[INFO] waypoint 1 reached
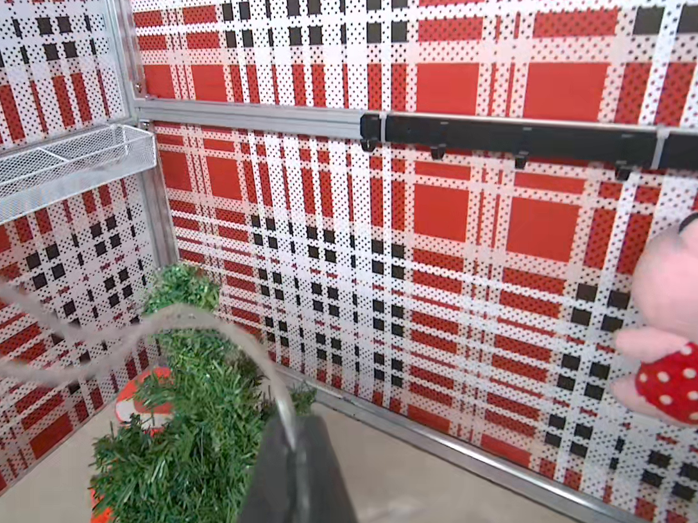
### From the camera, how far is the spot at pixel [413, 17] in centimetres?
It's roughly 47.1 centimeters from the lens.

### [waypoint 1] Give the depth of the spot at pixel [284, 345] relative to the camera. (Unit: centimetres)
Depth: 84.2 centimeters.

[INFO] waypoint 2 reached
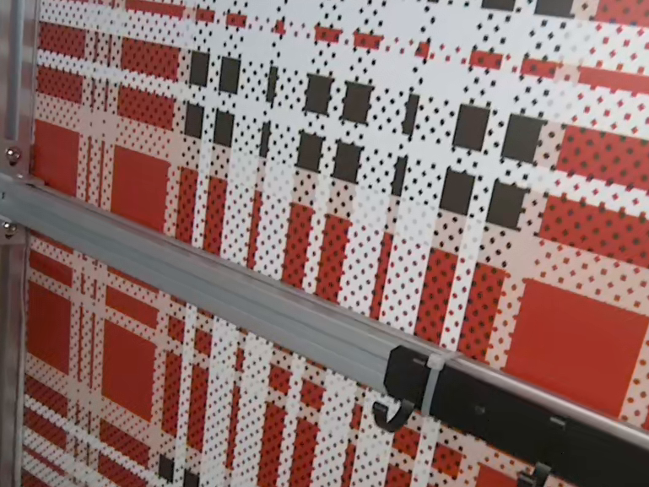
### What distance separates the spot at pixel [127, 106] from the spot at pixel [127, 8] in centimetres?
They're about 6.9 centimeters apart.

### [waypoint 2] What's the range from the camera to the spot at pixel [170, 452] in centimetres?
The depth is 50.6 centimeters.

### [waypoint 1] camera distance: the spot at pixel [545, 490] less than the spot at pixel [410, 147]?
No

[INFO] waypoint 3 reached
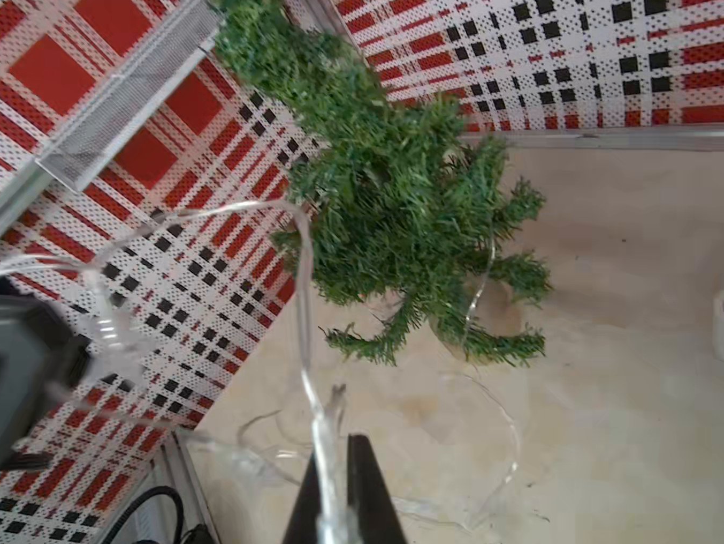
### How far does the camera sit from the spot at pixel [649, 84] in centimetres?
The camera is 48.5 centimeters from the spot at pixel [649, 84].

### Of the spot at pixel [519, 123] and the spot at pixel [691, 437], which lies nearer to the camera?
I'd say the spot at pixel [691, 437].

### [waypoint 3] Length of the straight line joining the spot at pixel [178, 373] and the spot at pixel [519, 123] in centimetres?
My estimate is 75.7 centimeters.

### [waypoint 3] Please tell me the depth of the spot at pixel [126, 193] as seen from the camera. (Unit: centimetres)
Close to 54.3 centimeters.

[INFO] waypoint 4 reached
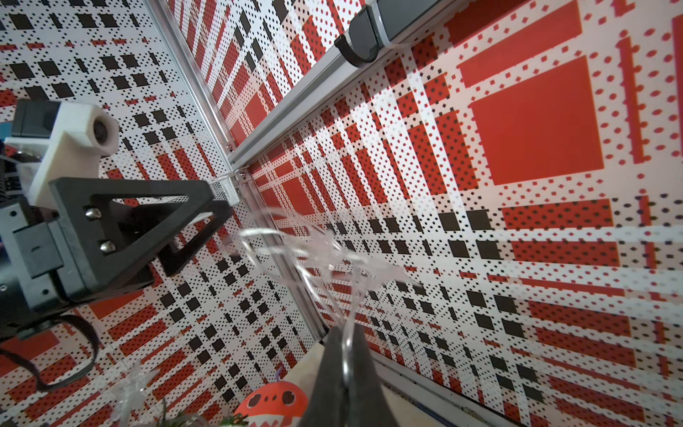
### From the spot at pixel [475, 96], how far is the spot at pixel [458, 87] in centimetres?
Estimated: 1.5 centimeters.

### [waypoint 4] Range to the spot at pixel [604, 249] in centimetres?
Somewhere near 18.4 centimeters.

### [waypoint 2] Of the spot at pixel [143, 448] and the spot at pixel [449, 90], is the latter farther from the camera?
No

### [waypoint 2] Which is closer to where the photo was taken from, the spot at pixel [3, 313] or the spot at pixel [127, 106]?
The spot at pixel [127, 106], it seems.

